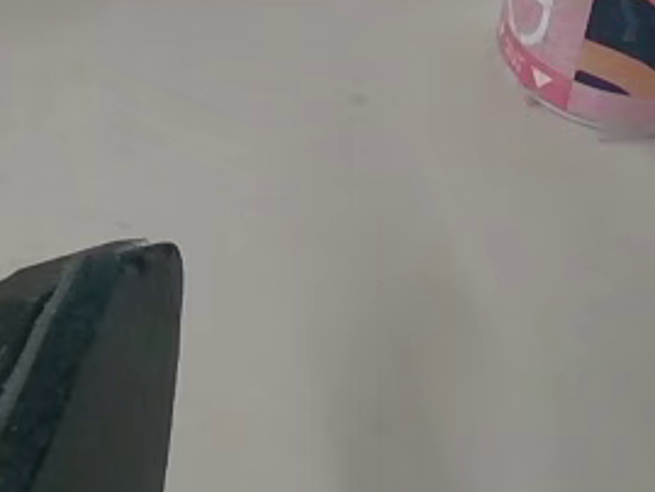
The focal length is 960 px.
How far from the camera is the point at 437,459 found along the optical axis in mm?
167

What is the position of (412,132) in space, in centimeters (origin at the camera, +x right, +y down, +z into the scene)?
(2.1, -2.7, 22.9)

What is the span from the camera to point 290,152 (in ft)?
0.729

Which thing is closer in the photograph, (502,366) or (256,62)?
(502,366)

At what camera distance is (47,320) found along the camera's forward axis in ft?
0.244

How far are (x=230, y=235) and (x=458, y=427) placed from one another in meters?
0.064

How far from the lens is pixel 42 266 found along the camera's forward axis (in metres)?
0.086

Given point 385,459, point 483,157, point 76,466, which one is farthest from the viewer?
point 483,157

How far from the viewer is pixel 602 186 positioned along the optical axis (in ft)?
0.716

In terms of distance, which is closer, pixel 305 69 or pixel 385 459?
pixel 385 459

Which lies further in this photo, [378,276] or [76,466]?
[378,276]

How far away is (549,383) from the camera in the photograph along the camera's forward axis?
6.99 inches

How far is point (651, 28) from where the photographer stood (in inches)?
8.17

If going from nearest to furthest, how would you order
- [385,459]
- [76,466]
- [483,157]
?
[76,466], [385,459], [483,157]

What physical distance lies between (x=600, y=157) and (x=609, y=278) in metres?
0.040

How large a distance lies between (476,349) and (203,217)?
64mm

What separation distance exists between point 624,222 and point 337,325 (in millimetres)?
72

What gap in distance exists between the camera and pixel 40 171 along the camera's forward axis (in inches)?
8.38

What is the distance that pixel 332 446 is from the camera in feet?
0.550

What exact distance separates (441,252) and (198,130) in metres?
0.066

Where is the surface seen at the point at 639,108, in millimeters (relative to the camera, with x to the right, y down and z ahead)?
(75, -33, 224)

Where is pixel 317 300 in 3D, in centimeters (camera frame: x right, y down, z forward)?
(-0.2, 1.1, 19.0)

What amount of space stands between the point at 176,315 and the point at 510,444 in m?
0.087
